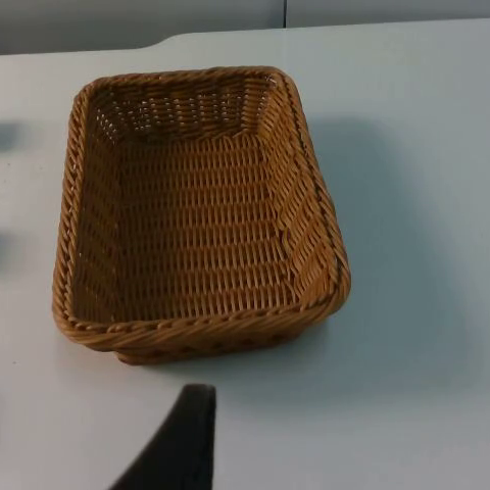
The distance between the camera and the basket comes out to 0.517 meters.
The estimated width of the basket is 0.197 meters.
